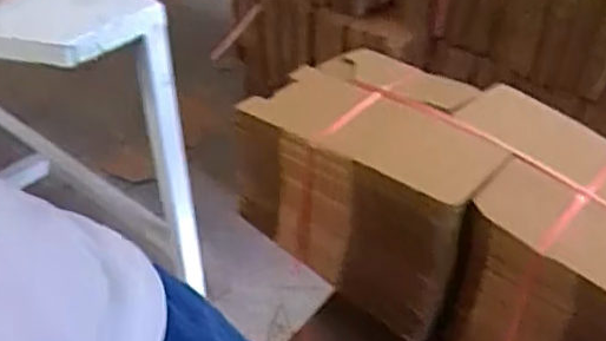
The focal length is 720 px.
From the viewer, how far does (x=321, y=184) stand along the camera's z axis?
73.2 centimetres

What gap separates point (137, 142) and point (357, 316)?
749 mm

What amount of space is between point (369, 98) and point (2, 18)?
61.8cm

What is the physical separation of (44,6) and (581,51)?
32.85 inches

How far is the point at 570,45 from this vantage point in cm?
114.7

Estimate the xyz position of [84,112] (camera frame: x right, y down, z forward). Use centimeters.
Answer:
(-39.9, -10.5, 139.1)

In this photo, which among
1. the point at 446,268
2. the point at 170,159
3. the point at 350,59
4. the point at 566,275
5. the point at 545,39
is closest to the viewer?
the point at 566,275

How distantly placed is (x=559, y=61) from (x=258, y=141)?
65.1 centimetres

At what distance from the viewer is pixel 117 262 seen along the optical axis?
11.19 inches

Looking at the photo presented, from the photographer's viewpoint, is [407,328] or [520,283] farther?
[407,328]

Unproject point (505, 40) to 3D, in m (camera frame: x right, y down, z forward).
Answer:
(0.348, -0.224, 1.226)

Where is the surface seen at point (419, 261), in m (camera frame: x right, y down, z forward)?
(0.114, 0.090, 0.705)

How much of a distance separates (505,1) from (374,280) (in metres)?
0.560

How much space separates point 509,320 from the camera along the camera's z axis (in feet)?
2.197

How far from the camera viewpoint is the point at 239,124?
30.82 inches

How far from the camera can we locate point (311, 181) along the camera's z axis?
0.741 meters

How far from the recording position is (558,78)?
1.230 meters

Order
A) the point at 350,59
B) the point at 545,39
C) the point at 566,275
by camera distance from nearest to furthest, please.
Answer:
the point at 566,275, the point at 350,59, the point at 545,39

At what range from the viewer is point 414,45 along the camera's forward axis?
1.384 metres

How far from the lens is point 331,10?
4.827 ft

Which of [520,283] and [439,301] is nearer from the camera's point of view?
[520,283]

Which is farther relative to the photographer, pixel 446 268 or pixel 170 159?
pixel 170 159

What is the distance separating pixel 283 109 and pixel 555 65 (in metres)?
0.584
